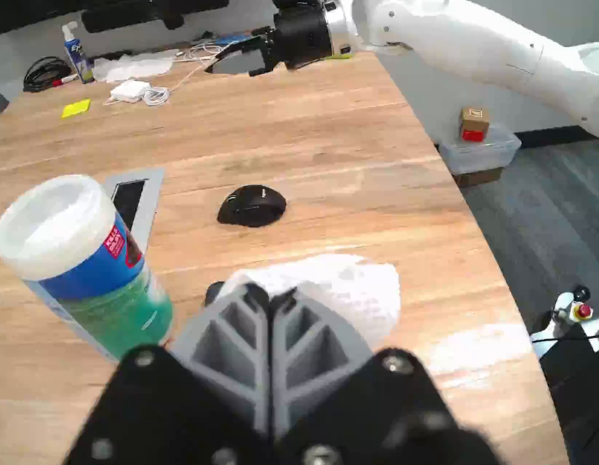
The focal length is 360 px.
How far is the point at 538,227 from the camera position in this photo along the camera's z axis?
1.463 m

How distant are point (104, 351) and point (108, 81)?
3.083 ft

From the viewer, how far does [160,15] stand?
37.61 inches

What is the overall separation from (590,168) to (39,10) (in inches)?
97.15

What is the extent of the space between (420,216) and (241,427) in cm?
50.9

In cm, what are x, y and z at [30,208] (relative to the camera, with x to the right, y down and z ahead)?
(-24.2, -1.7, 28.3)

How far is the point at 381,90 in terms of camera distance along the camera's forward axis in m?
0.787

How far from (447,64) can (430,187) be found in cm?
20.5

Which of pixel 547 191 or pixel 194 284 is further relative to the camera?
pixel 547 191

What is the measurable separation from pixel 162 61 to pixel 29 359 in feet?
3.155

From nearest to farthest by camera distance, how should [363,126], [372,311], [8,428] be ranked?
[372,311]
[8,428]
[363,126]

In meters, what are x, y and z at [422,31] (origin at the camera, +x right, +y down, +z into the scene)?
(0.154, -0.243, 0.403)

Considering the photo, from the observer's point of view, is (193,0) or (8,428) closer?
(8,428)

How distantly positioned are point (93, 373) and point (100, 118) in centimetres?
68.4

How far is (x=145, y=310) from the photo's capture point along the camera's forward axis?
0.366 m

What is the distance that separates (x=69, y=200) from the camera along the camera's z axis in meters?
0.287

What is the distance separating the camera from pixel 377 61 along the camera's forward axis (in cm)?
89.2

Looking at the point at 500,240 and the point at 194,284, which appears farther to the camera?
the point at 500,240

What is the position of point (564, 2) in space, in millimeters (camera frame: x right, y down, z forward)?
(1063, -874, 1159)

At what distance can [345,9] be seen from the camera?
420mm

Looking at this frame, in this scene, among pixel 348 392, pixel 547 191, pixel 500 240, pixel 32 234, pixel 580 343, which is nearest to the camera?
pixel 348 392

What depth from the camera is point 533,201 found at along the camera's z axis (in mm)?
1559

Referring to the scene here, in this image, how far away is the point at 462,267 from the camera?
1.532 feet
